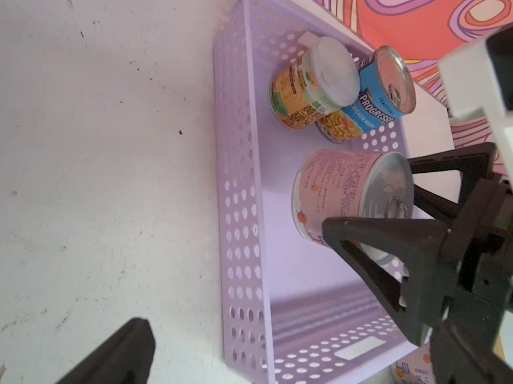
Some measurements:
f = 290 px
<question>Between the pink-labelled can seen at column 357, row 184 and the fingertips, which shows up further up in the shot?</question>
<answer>the pink-labelled can seen at column 357, row 184</answer>
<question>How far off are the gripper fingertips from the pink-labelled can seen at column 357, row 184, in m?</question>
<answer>0.116 m</answer>
